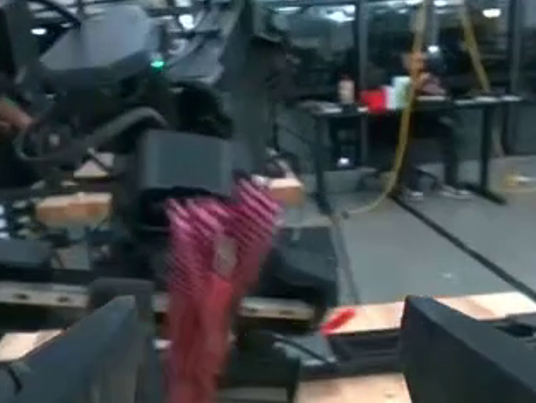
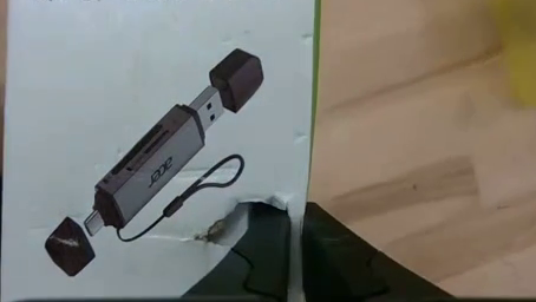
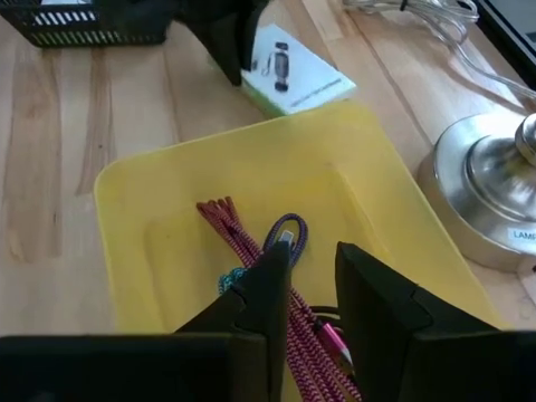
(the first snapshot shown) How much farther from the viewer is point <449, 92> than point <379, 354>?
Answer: 385.6 cm
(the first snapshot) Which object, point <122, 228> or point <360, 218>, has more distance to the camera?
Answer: Point <360, 218>
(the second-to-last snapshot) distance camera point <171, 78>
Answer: 10.3 cm
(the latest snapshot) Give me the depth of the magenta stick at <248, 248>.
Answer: 25.2 cm
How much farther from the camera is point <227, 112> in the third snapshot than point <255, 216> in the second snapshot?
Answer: 23.0 cm
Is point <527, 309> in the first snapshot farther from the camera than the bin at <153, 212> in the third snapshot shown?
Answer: Yes
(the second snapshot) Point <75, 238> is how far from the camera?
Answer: 10.5 cm
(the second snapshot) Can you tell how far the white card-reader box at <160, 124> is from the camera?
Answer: 10.3 cm
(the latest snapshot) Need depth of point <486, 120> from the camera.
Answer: 28.6 cm
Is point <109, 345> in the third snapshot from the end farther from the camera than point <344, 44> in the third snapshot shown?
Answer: No
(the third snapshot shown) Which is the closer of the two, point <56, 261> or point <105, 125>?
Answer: Point <56, 261>
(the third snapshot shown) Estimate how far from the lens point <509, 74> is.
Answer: 36.1 cm
